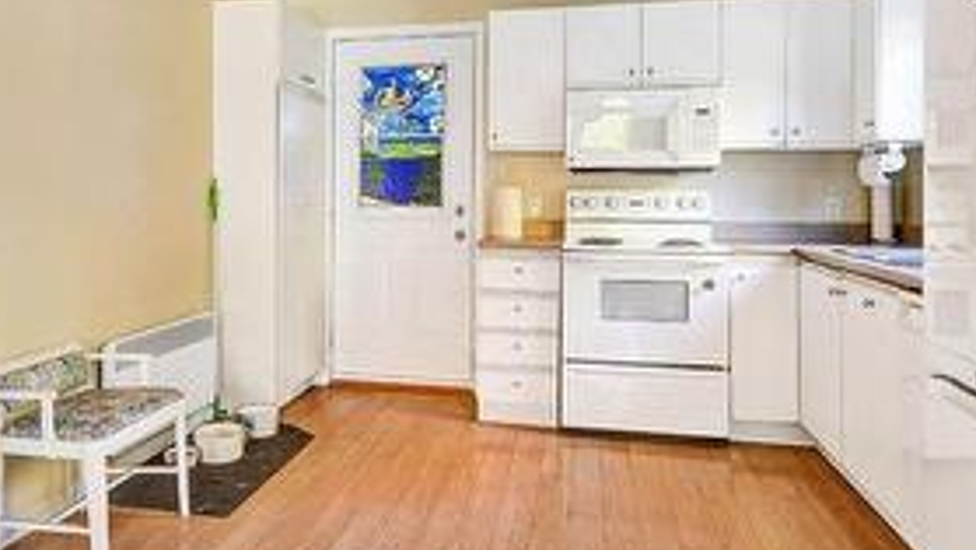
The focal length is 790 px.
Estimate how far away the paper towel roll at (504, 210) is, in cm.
434.0
